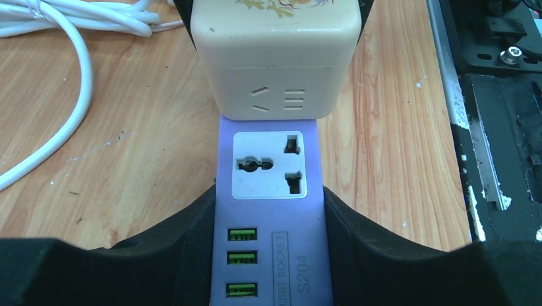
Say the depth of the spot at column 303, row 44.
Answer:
Around 8.8 centimeters
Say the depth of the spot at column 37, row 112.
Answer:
Around 20.0 centimeters
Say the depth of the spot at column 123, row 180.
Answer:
Around 17.8 centimeters
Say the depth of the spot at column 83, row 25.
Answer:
Around 21.2 centimeters
